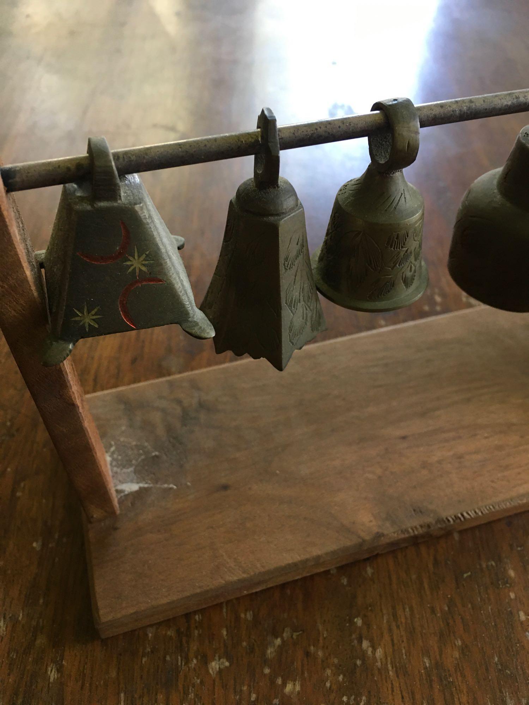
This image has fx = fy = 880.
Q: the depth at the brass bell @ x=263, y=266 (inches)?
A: 9.3 inches
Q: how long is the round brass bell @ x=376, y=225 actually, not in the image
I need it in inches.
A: 2.4 inches
